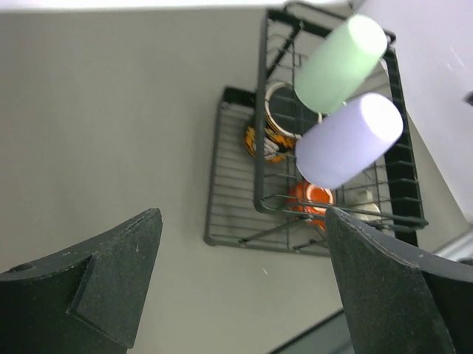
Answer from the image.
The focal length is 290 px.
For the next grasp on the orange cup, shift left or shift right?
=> right
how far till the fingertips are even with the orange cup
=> 21.4 cm
